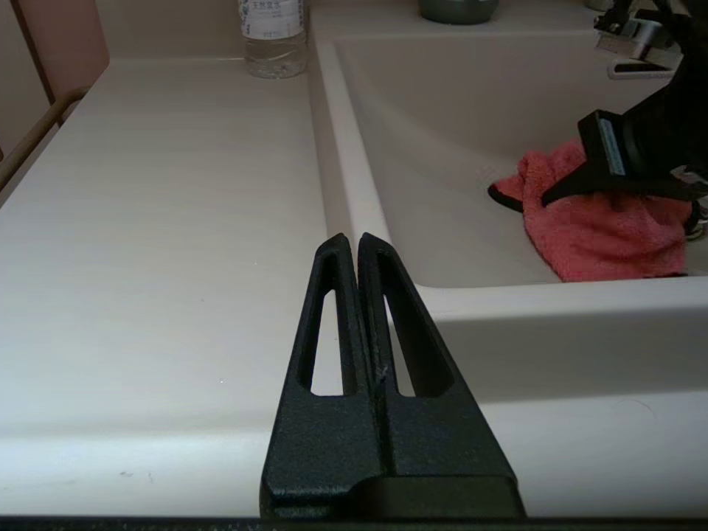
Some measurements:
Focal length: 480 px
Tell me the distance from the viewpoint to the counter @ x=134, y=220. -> 12.1 inches
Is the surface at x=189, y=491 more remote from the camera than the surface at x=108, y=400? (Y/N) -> N
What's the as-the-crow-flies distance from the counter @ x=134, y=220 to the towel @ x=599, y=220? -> 12.7 inches
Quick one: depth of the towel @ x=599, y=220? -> 13.8 inches
